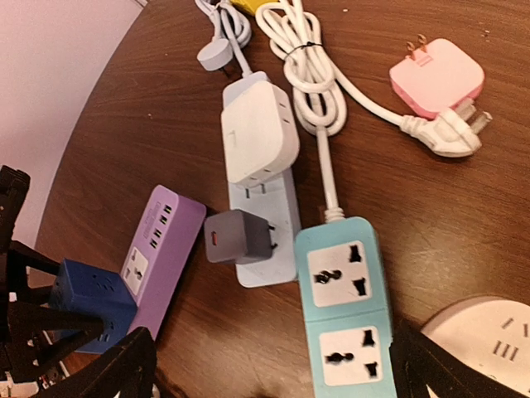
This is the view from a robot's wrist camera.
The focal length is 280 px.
Q1. Imagine looking back at the camera from the far side of the scene. Would the purple power strip @ (171, 220) be on your left or right compared to the white adapter @ (260, 136)?
[A] right [B] left
A1. A

Q2. Seen from the camera, to align the gripper with the purple power strip @ (171, 220), should I move the purple power strip @ (171, 220) left or right?
[A] left [B] right
A2. B

Q3. Was the camera aimed too far left to have the blue cube socket @ (85, 289) centred?
[A] yes [B] no
A3. B

Q4. To widen the gap between the white adapter @ (260, 136) and the blue cube socket @ (85, 289) by nudging only the blue cube socket @ (85, 289), which side of the blue cube socket @ (85, 289) do you touch, right or left, in the camera's view?
[A] right [B] left
A4. A

